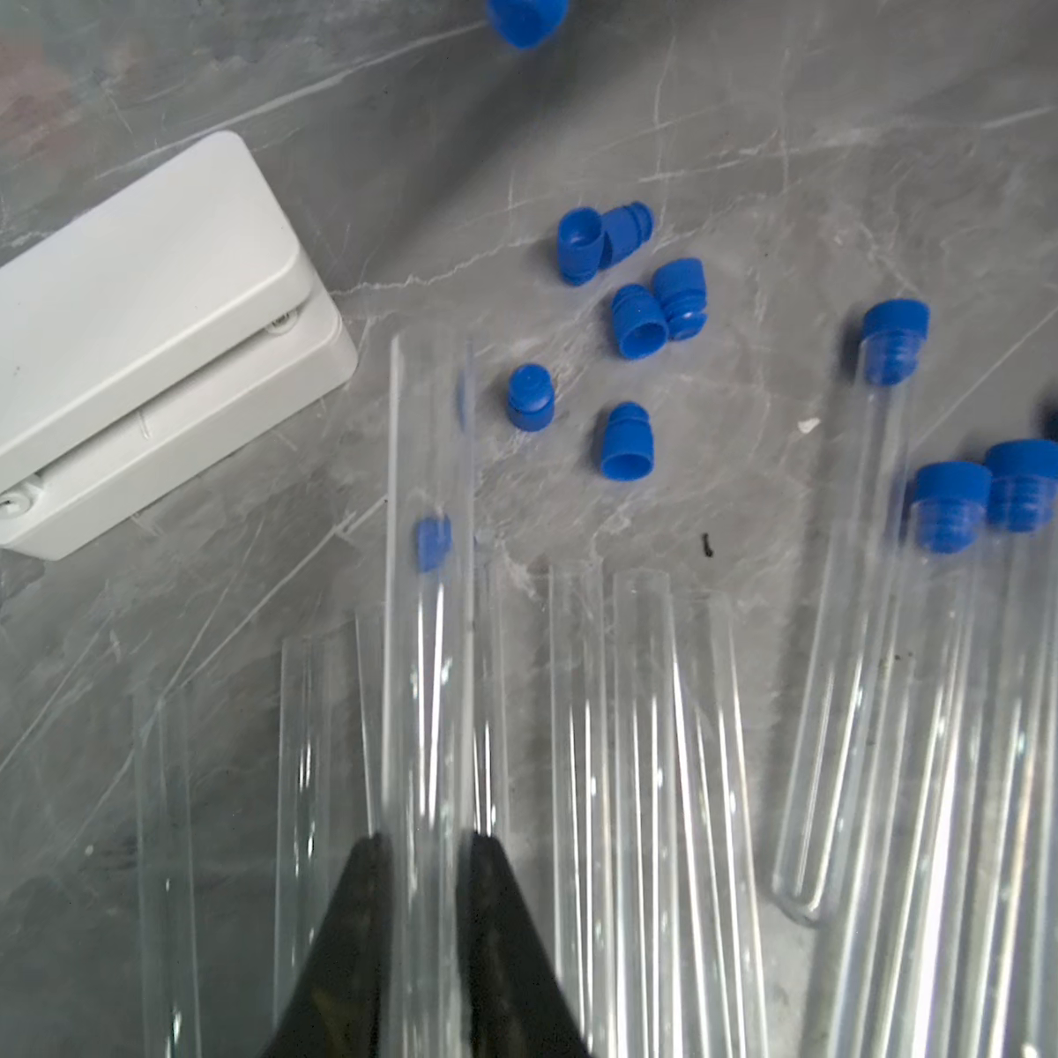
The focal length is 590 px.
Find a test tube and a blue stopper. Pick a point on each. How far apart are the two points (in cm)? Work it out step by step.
Test tube: at (868, 475), depth ≈ 17.2 cm
Blue stopper: at (627, 443), depth ≈ 17.5 cm
Offset in the image plane ≈ 7.0 cm
Depth offset = 17.5 - 17.2 = 0.3 cm
Total distance = √(offset in the image plane² + depth offset²) = √(7.0² + 0.3²) = 7.0 cm
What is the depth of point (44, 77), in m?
0.311
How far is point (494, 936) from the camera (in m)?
0.073
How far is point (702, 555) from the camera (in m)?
0.176
